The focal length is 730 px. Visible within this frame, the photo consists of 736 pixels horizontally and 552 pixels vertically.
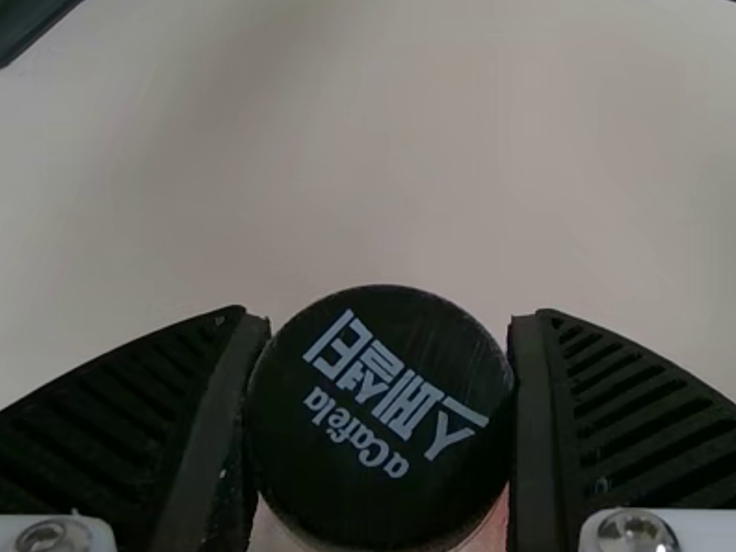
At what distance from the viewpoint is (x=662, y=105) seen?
412mm

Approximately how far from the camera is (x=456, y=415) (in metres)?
0.101

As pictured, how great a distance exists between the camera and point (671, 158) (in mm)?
392

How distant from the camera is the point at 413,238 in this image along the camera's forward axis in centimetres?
35.8

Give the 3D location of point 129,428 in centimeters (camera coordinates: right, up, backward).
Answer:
(-3.0, -1.9, -9.7)

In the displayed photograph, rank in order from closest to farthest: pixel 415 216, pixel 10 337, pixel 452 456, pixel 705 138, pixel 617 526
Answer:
pixel 617 526 → pixel 452 456 → pixel 10 337 → pixel 415 216 → pixel 705 138

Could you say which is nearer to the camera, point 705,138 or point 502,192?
point 502,192

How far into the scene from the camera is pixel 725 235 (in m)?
0.366

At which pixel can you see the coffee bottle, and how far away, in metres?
(380, 419), 0.102 metres

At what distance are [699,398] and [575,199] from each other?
0.293 metres

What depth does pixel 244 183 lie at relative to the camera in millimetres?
371

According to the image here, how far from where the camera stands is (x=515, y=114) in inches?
15.85

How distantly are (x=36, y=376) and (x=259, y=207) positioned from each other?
0.404ft

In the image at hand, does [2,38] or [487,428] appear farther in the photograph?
[2,38]

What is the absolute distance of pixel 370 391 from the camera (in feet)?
0.340

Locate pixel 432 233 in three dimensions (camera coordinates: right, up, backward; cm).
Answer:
(3.3, 2.1, -36.0)

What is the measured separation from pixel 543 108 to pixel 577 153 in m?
0.036

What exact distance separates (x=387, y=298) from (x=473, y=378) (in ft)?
0.060
